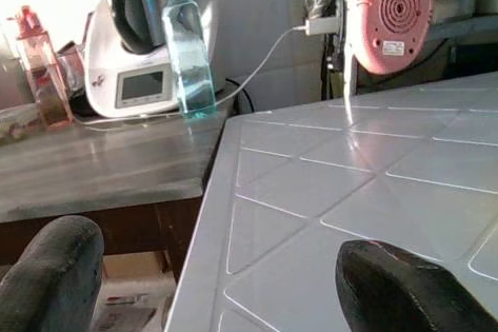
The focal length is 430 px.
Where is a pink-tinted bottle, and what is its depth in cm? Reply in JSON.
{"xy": [36, 51], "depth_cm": 99.3}
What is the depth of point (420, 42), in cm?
65.5
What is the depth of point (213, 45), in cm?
84.9
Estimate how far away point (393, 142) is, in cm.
47.9
